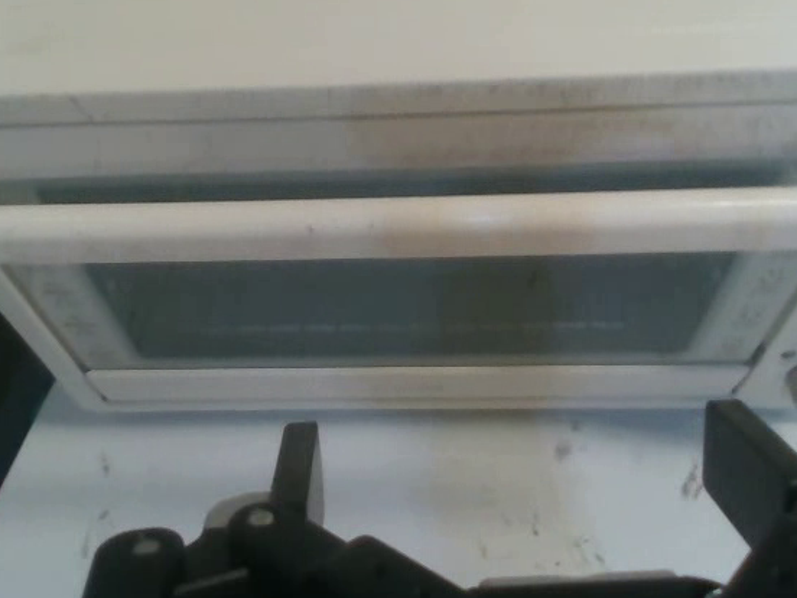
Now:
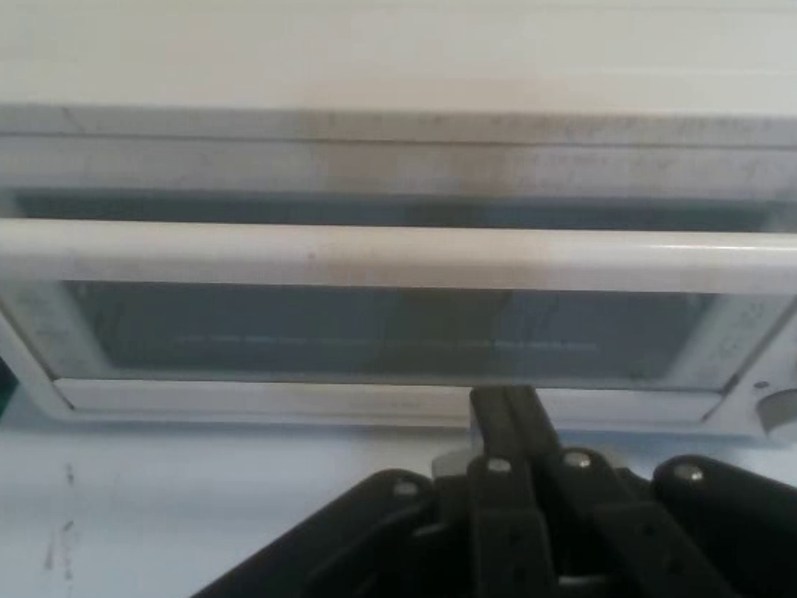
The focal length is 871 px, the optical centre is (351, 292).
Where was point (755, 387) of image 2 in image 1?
[783, 357]
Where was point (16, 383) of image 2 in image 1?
[53, 381]
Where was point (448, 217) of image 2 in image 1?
[453, 190]
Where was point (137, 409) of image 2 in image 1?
[167, 399]
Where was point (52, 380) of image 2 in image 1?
[84, 372]
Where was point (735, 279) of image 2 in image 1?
[739, 235]
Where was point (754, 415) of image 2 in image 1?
[783, 386]
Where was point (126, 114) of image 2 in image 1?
[131, 100]
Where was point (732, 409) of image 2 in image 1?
[761, 381]
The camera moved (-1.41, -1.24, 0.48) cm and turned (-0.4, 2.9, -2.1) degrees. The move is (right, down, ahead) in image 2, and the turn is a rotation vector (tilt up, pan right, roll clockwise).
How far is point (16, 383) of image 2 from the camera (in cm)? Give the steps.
Match in image 1: (53, 381)
Lens distortion: small
Without the rotation = (53, 381) rotated by (0.4, -2.9, 2.1) degrees = (0, 364)
Disparity in y = 364 - 383 = -19 px
Pixels from centre = 364 - 292 = 72 px
Depth = (focal length * move down - pixels from centre * move ahead) / disparity = (871 * (-1.24) - 72 * 0.48) / (-19) = (-1080.04 - 34.56) / (-19) = -1114.6 / (-19) = 58.7 cm
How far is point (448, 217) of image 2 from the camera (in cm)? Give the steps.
Match in image 1: (453, 190)
Lens distortion: small
Without the rotation = (453, 190) rotated by (0.4, -2.9, 2.1) degrees = (412, 187)
Disparity in x = 412 - 448 = -36 px
Pixels from centre = 412 - 351 = 61 px
Depth = (focal length * move right - pixels from centre * move ahead) / disparity = (871 * (-1.41) - 61 * 0.48) / (-36) = (-1228.11 - 29.28) / (-36) = -1257.39 / (-36) = 34.9 cm
